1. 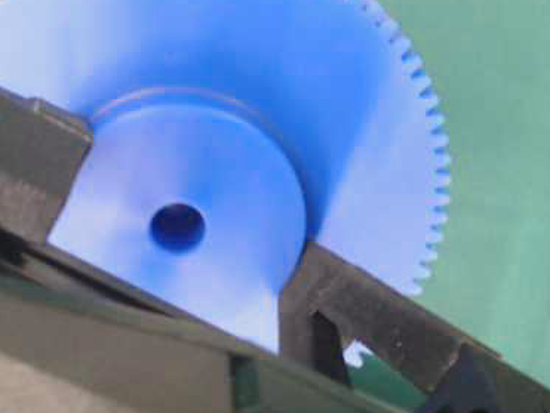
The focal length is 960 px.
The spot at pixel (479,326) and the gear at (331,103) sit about 16cm from each other.
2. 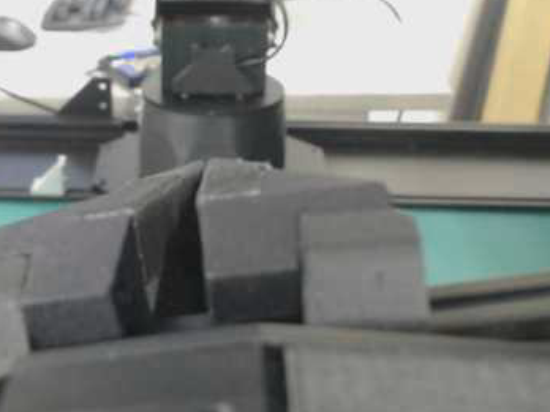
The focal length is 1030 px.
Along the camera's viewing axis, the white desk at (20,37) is 115cm out.
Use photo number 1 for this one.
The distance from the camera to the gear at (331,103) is 17cm.
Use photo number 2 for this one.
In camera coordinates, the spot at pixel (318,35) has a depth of 131cm.
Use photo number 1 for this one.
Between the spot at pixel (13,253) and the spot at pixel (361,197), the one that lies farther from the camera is the spot at pixel (361,197).
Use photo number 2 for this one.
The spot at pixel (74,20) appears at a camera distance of 120cm.
